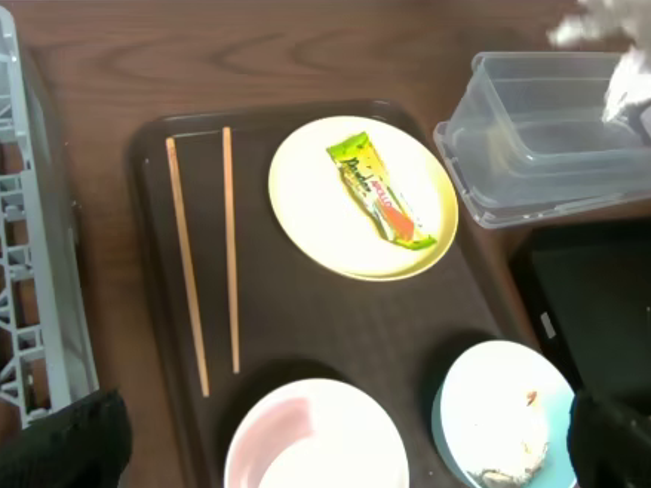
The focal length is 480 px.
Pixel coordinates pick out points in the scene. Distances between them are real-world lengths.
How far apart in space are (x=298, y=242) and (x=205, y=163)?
0.391 feet

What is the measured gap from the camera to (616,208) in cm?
54.5

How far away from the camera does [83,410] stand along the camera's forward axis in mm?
85

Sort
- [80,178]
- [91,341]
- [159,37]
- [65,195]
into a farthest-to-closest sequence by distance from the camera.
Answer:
[159,37] → [80,178] → [65,195] → [91,341]

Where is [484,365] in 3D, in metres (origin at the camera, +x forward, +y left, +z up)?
(0.384, -0.129, -0.098)

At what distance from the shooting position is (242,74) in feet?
1.722

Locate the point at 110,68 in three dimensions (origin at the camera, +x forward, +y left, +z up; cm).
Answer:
(49.2, 21.6, 17.6)

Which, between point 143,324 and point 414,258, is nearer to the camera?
point 143,324

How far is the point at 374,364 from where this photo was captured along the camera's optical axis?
15.58 inches

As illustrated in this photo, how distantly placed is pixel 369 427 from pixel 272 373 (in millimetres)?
89

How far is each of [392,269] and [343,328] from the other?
0.244 ft

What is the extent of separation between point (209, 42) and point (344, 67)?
6.05 inches

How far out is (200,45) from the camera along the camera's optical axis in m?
0.533

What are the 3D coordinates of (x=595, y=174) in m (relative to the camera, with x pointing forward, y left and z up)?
(0.480, -0.277, 0.071)

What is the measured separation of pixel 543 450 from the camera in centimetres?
37.3

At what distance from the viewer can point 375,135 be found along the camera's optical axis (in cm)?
50.2

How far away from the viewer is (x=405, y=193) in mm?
484

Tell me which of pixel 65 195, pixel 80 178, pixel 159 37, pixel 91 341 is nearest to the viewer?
pixel 91 341

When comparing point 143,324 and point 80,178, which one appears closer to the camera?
point 143,324

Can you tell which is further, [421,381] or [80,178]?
[80,178]

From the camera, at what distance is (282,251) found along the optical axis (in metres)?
0.429

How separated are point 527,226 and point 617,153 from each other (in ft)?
0.358
